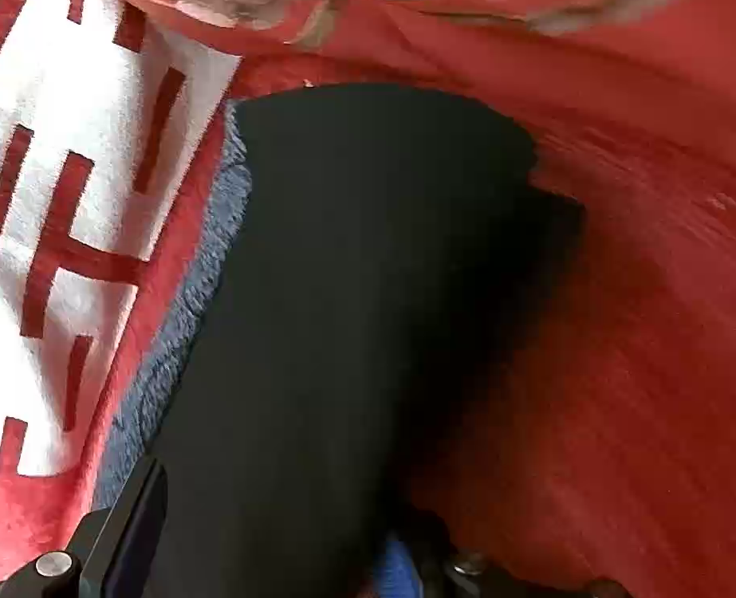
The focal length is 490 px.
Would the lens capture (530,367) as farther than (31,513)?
No

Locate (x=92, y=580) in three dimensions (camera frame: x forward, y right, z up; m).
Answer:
(0.062, -0.044, -0.047)

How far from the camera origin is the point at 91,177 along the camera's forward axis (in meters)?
0.224

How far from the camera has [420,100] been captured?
4.15 inches

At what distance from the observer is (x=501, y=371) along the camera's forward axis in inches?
4.25

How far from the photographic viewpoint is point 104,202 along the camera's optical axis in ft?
0.774

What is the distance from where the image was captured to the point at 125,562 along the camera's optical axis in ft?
0.229

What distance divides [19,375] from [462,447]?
0.266 metres

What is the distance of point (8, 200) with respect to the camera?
0.656 ft

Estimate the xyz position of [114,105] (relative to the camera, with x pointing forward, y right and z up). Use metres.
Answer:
(0.214, -0.125, 0.104)

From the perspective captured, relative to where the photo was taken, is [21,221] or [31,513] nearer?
[21,221]

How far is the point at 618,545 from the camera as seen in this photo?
0.081m

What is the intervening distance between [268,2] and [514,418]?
0.354 ft

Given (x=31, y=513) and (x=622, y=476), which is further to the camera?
(x=31, y=513)

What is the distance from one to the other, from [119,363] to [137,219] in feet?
0.332

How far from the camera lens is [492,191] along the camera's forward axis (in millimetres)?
100

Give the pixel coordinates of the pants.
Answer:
[352,281]

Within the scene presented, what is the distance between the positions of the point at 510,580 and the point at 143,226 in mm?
265
